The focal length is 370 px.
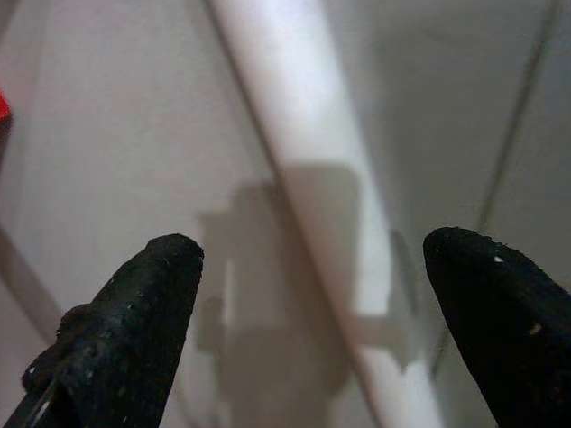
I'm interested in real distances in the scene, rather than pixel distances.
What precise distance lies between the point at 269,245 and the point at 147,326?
10.9 centimetres

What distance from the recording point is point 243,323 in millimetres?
203

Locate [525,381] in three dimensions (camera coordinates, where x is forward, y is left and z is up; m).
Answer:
(0.063, -0.042, -0.029)

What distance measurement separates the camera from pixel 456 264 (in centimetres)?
8.2

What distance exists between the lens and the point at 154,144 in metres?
0.168

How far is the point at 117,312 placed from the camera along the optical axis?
62 mm

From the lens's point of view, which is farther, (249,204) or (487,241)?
(249,204)

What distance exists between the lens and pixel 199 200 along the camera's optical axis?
0.174m

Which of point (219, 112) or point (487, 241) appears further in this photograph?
point (219, 112)

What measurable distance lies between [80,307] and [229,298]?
0.448 feet

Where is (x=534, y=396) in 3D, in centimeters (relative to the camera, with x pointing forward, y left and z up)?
(6.2, -4.2, -3.1)

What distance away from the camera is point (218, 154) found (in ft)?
0.525

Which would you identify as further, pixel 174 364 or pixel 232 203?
pixel 232 203

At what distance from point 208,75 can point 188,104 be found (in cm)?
1.7

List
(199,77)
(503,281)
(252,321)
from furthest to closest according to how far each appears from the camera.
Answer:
(252,321)
(199,77)
(503,281)

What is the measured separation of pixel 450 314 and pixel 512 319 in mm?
23

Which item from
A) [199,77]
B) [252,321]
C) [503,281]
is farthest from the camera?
[252,321]

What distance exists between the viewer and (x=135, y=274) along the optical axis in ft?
0.239

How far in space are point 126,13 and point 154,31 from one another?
1.4 cm

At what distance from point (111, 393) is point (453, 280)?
0.072 metres

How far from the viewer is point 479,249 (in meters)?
0.077

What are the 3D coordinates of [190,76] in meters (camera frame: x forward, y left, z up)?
(0.147, 0.038, 0.055)

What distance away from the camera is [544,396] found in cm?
6.0
